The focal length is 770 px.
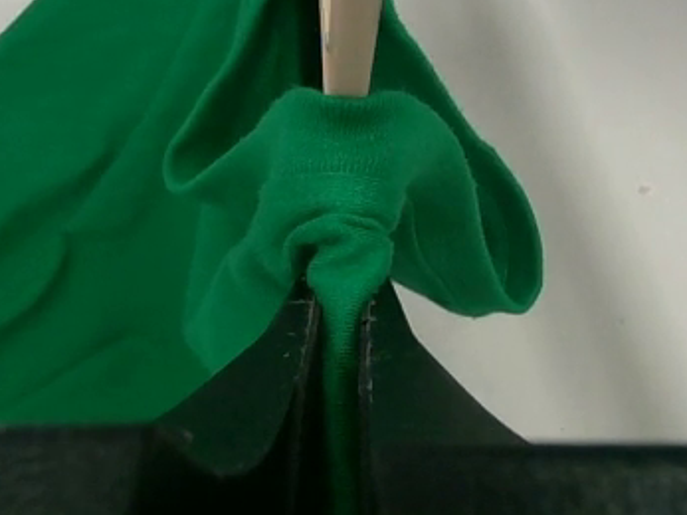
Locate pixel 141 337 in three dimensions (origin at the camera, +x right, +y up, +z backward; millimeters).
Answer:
(-104, -41, -410)

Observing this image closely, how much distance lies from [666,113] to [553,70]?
105mm

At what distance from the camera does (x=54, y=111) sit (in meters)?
0.406

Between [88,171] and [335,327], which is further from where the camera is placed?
[88,171]

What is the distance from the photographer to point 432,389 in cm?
8.8

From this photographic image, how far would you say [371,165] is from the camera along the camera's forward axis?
0.435 feet

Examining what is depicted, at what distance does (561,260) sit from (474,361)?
10.5 cm

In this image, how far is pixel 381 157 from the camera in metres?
0.134

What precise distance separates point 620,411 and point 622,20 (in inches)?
13.63

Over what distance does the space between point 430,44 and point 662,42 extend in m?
0.231

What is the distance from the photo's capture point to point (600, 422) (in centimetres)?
48.4

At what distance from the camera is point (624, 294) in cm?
52.9

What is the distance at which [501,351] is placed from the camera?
0.484m

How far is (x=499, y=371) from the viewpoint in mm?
479

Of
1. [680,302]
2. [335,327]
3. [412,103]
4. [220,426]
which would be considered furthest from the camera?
[680,302]

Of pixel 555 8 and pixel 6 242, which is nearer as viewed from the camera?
pixel 6 242

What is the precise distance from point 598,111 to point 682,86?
0.101m

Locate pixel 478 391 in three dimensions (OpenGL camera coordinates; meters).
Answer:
(0.081, -0.080, -0.469)

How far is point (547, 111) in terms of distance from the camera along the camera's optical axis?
1.892 ft

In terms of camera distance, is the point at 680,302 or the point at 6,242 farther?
the point at 680,302

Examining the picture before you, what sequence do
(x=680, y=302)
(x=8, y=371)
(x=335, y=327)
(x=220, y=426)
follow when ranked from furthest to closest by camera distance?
(x=680, y=302) → (x=8, y=371) → (x=335, y=327) → (x=220, y=426)

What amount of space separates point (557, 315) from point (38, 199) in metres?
0.322

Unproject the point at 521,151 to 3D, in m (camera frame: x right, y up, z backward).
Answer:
(0.130, 0.077, -0.554)
